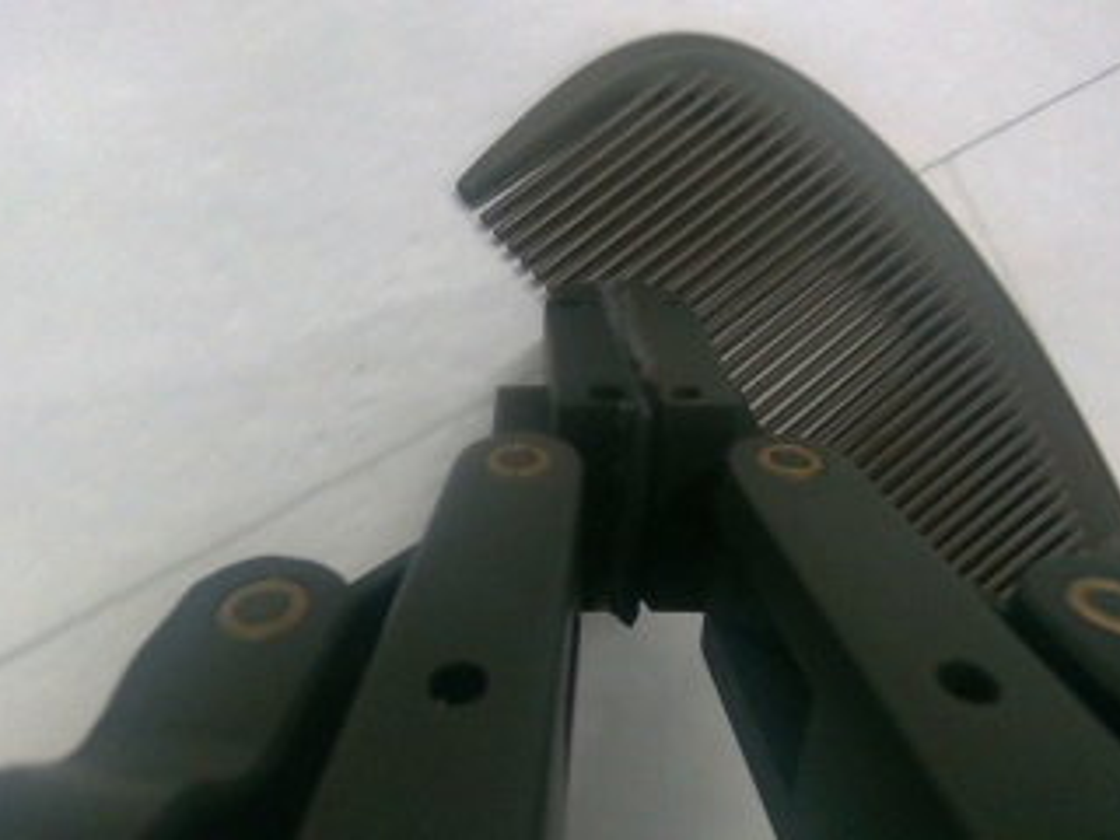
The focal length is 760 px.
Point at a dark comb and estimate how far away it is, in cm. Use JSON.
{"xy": [691, 180], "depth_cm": 10.4}
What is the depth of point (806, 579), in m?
0.06
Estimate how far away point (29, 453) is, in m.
0.10
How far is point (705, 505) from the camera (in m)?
0.08
